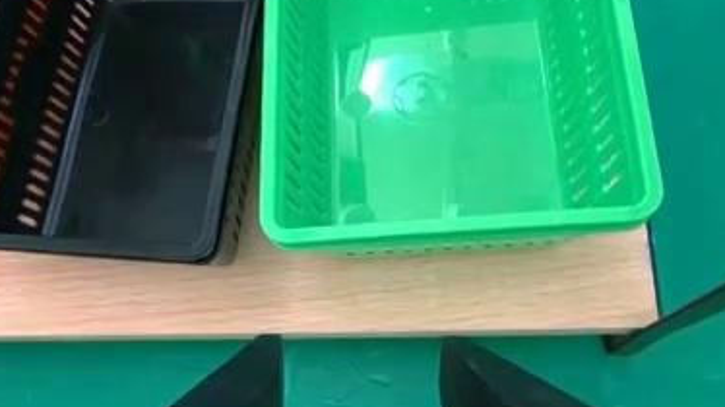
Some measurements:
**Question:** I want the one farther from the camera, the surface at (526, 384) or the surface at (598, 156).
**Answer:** surface at (598, 156)

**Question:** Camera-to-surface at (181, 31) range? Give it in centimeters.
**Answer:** 29.7

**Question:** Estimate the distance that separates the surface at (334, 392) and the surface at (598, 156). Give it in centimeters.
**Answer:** 14.3

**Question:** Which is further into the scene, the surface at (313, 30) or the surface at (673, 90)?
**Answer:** surface at (673, 90)

